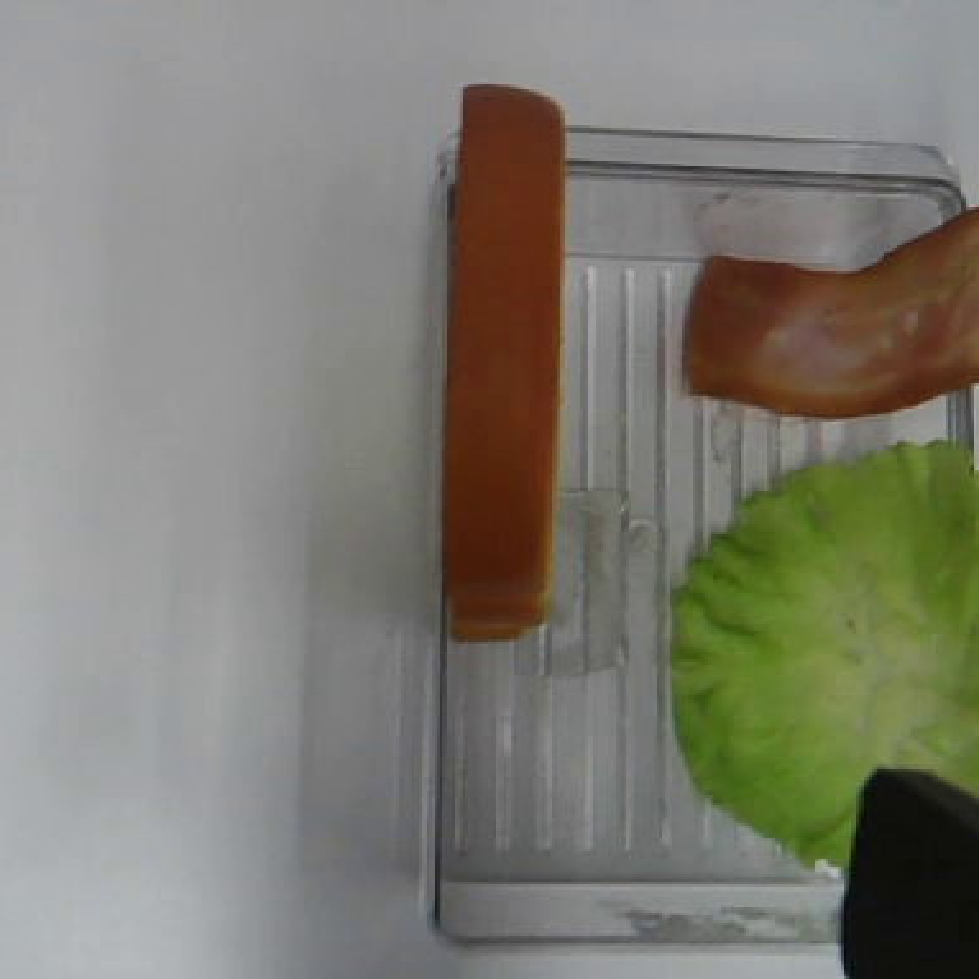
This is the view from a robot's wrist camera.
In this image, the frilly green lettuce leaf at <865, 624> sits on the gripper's right.
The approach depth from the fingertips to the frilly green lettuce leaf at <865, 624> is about 0.20 m.
